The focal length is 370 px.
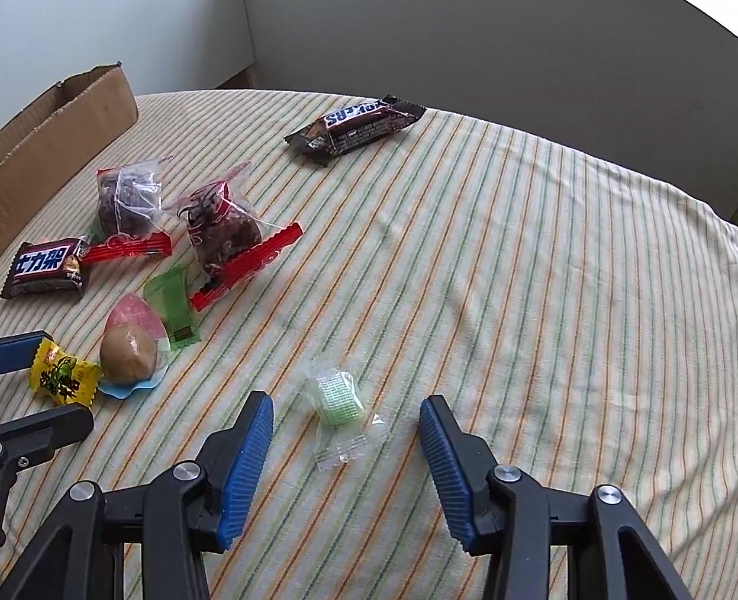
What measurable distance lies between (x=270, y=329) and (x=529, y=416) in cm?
10.9

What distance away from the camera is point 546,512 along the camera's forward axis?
62 mm

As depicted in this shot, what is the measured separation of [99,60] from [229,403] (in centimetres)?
55.2

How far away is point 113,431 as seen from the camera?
116 mm

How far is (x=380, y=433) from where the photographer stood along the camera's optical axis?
0.121m

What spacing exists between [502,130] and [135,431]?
280 mm

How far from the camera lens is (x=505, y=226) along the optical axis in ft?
0.578

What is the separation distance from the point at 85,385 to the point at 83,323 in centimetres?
4.6

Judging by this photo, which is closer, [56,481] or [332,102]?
[56,481]

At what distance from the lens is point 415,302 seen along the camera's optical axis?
152mm

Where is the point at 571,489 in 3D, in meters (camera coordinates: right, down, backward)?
(0.075, 0.068, -0.105)

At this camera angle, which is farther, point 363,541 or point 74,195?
point 74,195

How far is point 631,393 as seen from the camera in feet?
0.409

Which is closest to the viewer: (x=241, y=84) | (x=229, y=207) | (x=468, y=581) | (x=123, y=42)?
(x=468, y=581)

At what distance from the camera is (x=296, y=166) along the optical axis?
0.678 ft

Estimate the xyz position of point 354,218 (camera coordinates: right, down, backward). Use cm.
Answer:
(-0.7, -4.1, -18.0)

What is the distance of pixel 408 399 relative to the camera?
0.129m
